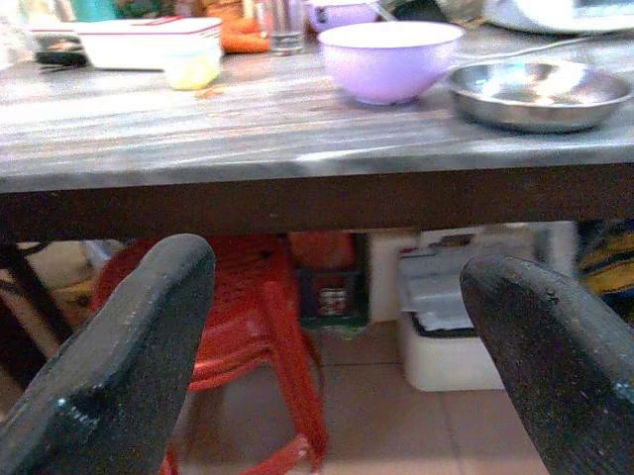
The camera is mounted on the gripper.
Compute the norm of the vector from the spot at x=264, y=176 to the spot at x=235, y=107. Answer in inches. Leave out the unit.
5.8
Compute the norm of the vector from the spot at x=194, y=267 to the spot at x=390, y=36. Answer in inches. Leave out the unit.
18.1
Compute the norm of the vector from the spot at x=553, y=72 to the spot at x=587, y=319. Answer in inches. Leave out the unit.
16.6
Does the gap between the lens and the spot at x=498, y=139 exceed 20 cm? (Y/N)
Y
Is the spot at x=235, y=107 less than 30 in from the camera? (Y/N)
Y
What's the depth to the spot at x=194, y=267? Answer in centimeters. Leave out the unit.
8.6
